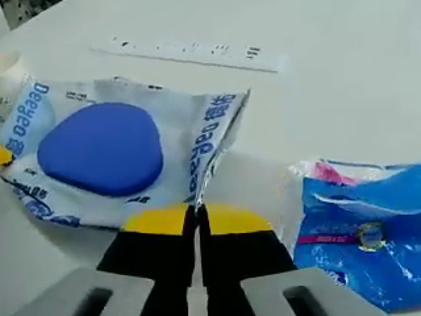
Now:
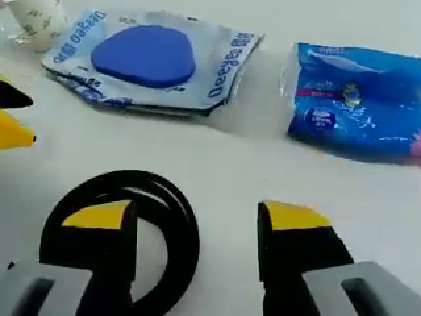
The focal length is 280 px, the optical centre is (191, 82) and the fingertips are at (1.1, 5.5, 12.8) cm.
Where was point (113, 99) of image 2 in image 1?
[60, 217]
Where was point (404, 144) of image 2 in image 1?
out of view
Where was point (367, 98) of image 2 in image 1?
[392, 237]
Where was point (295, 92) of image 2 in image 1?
[296, 240]
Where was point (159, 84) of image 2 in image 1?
[119, 192]
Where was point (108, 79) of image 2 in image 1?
[57, 186]
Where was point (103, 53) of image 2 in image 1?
[49, 148]
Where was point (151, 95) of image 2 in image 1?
[109, 209]
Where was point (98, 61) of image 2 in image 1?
[44, 160]
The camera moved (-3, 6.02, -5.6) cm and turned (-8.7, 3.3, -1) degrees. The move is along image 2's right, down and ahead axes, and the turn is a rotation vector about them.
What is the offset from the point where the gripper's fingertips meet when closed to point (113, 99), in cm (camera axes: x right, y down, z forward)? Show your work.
Match in image 1: (60, 217)
Lens distortion: too large to triangulate
Depth by eye ≈ 24.0 cm
Right of the camera ≈ -6.9 cm
Down from the camera ≈ 1.5 cm
Offset = (right, down, depth) − fingertips = (-6.9, 1.5, 24.0) − (1.1, 5.5, 12.8) = (-8.0, -4.0, 11.2) cm
If I closed now, would that point be between the fingertips? no
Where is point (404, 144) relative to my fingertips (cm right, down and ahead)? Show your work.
Match in image 1: out of view, so can't triangulate
Depth by eye ≈ 15.7 cm
Right of the camera ≈ 15.5 cm
Down from the camera ≈ 4.5 cm
Offset = (right, down, depth) − fingertips = (15.5, 4.5, 15.7) − (1.1, 5.5, 12.8) = (14.4, -1.0, 2.9) cm
If I closed now, would that point be between the fingertips? no
